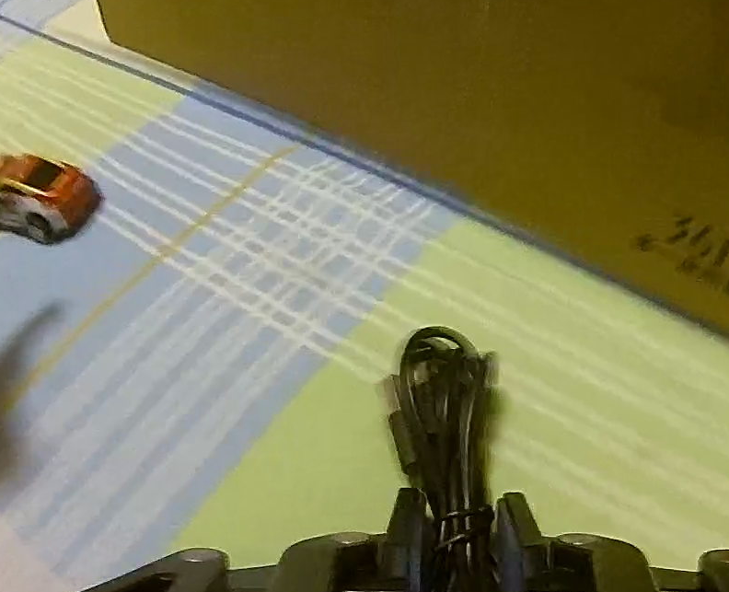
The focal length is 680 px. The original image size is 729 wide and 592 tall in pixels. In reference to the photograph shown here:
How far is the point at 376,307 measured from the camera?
21.3 centimetres

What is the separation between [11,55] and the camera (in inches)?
13.43

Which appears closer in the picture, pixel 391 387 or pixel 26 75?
pixel 391 387

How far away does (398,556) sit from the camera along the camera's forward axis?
9.9 centimetres

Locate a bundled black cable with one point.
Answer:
(445,436)

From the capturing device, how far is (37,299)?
22.3cm

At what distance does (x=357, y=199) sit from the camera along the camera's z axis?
0.244m

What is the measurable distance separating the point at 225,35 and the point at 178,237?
0.088 meters

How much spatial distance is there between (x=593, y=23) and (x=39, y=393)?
0.625 ft

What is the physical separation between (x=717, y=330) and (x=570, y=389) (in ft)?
0.182

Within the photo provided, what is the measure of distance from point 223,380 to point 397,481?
0.197ft

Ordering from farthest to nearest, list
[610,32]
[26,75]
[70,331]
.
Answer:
[26,75], [70,331], [610,32]

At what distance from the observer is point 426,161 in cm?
23.9

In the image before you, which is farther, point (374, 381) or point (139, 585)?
point (374, 381)

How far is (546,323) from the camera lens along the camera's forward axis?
0.674ft

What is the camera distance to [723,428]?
17.7 cm

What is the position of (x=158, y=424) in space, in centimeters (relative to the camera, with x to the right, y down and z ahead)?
(-6.0, 3.6, 19.0)

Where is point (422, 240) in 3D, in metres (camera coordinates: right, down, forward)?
(0.019, -0.018, 0.230)
